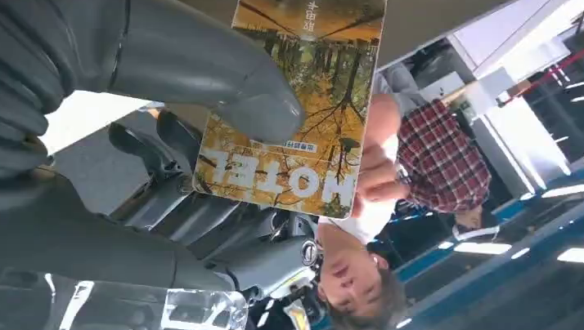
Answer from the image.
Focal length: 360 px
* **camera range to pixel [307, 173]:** 121 millimeters
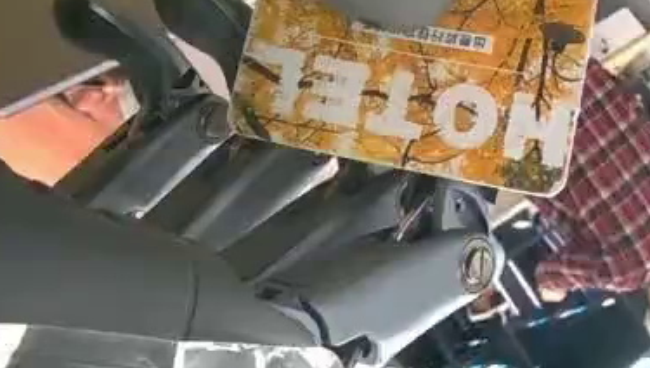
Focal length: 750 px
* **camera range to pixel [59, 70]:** 304 millimeters
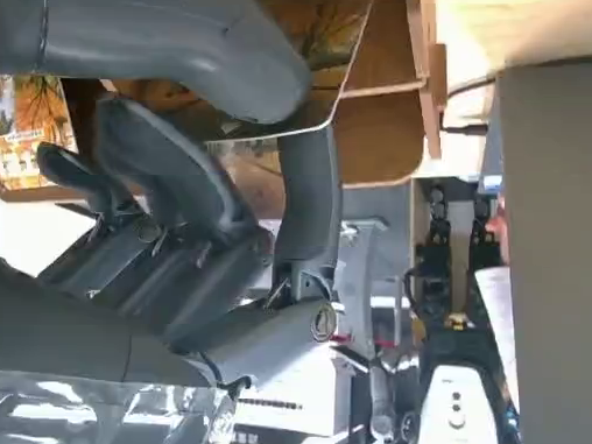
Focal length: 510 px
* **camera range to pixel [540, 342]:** 230 millimeters
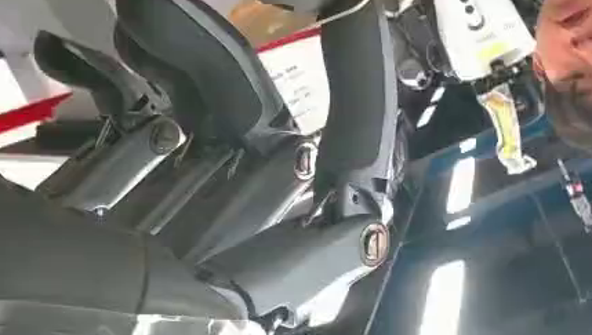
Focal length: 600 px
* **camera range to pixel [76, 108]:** 1328 millimeters
